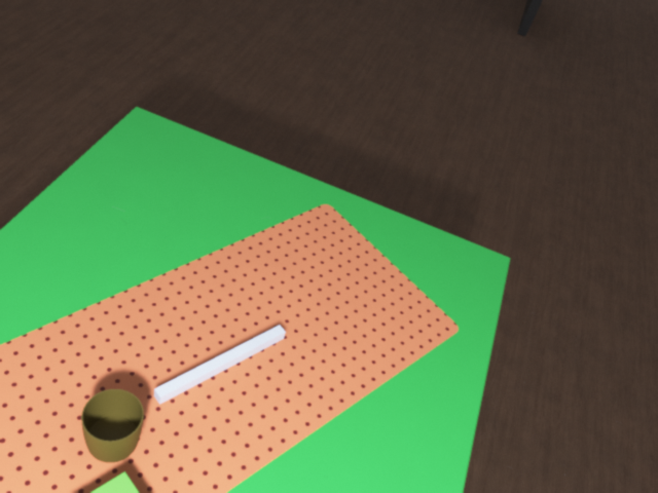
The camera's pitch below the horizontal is 44 deg.
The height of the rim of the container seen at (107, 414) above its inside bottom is 4cm.
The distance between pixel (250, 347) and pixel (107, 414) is 17cm.
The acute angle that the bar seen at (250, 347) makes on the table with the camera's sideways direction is 40 deg.
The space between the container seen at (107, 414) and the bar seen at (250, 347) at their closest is 3cm.
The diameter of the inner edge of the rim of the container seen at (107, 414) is 5cm.
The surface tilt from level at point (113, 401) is 87 deg.
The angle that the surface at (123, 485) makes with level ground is 0 deg.
